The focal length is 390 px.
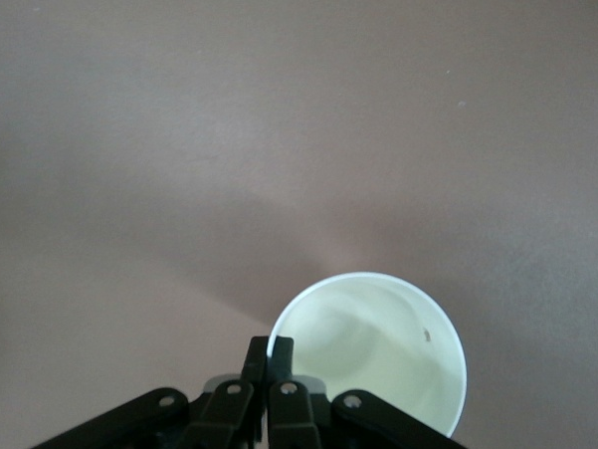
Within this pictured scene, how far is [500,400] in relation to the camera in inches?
10.35

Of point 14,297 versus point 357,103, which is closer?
point 357,103

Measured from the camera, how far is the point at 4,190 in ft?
0.927

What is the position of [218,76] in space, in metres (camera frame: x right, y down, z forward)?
(-0.055, -0.101, 0.261)

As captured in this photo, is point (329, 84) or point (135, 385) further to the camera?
point (135, 385)

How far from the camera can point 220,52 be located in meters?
0.259

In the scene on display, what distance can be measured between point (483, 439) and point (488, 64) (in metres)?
0.252

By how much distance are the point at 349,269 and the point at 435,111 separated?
0.118m

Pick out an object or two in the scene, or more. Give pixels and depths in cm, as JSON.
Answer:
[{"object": "cups", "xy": [376, 356], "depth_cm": 20.5}]

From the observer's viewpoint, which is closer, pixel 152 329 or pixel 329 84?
pixel 329 84

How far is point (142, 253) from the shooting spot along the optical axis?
0.909 feet

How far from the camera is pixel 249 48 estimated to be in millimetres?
257

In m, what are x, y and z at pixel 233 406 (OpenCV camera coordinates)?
(-0.019, 0.052, 0.109)

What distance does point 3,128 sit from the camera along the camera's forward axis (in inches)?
10.96

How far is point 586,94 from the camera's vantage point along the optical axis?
0.792 feet

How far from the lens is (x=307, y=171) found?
0.261 metres

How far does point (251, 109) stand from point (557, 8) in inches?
7.90

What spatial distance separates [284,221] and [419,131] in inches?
4.22
